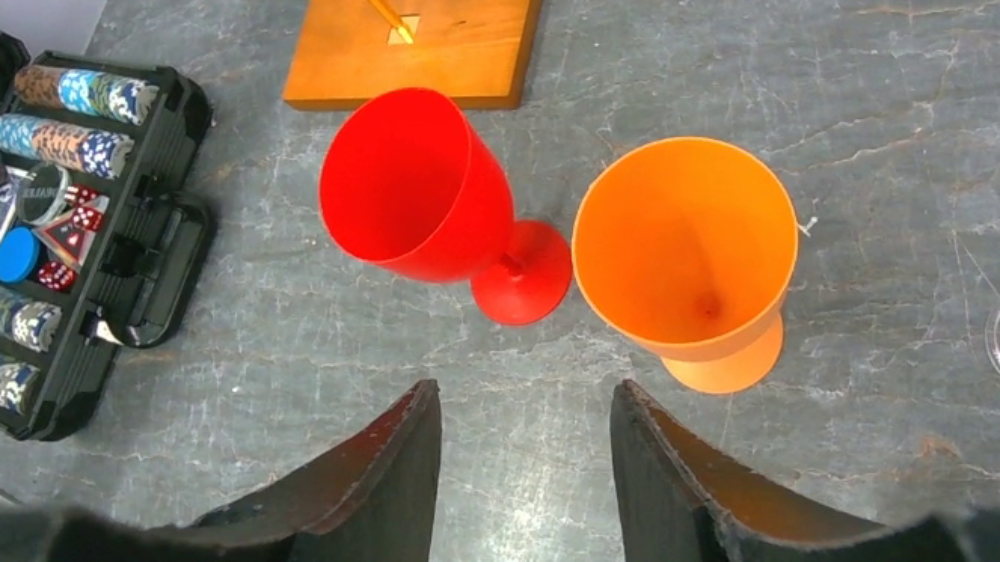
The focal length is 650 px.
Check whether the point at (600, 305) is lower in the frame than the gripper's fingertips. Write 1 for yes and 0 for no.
0

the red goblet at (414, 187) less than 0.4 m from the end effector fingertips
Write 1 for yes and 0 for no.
1

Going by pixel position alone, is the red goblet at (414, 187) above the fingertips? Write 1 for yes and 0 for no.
1

